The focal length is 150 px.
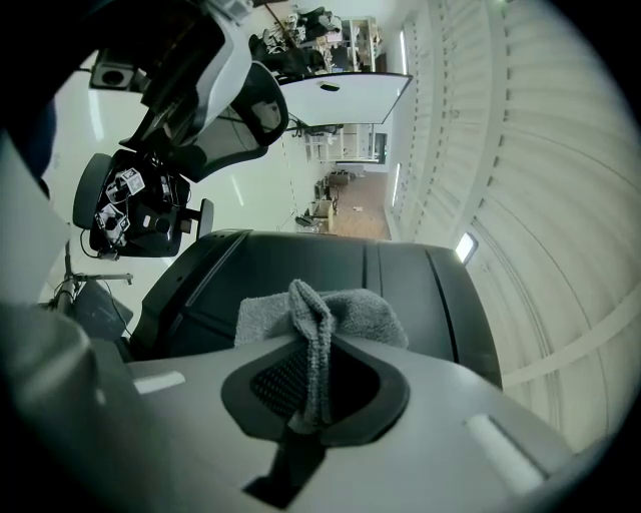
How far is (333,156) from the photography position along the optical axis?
3797 millimetres

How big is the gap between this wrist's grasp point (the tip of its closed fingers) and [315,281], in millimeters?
155

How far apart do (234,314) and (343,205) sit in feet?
16.915

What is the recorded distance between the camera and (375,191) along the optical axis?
15.552 ft

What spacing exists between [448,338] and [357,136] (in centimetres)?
450.4

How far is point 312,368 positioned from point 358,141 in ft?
14.994

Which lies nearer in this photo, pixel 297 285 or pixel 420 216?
pixel 297 285

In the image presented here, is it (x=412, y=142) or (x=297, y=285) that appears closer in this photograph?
(x=297, y=285)

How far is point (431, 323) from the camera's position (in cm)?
18.8

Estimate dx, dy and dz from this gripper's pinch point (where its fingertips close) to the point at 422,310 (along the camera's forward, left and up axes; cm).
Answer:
(9.9, -16.6, -3.4)

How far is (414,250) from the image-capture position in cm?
30.9

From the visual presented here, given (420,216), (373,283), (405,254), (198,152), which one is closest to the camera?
(373,283)

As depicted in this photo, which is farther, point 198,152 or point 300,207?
point 300,207

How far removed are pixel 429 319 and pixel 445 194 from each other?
9.036 feet

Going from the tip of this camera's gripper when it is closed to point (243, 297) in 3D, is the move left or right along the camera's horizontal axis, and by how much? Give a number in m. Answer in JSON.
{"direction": "left", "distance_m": 0.128}

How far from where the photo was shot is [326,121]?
136.2 cm

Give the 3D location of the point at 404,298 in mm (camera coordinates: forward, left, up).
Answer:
(224, -135, -70)

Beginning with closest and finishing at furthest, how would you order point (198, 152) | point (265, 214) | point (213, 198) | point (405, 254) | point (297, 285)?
point (297, 285) < point (405, 254) < point (198, 152) < point (213, 198) < point (265, 214)

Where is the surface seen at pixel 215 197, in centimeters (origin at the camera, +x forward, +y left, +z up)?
(148.2, 121.5, 66.1)

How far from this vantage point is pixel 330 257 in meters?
0.305

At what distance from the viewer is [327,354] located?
8.7 centimetres

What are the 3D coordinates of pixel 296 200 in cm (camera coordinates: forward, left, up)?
(349.8, 58.1, 130.5)

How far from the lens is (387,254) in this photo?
0.984 ft

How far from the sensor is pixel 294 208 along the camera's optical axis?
347.7cm

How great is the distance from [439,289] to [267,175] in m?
2.787

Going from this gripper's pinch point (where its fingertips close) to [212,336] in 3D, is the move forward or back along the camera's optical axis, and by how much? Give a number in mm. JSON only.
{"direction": "forward", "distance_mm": 84}

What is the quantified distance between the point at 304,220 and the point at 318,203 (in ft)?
4.708
